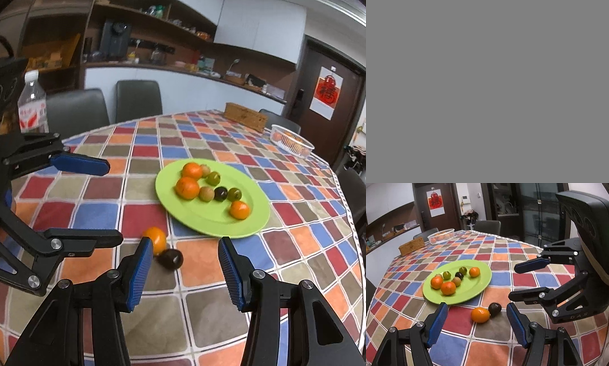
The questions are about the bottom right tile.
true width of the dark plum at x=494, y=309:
2.7 centimetres
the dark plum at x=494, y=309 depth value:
19.7 centimetres
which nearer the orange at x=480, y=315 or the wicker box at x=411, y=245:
The orange
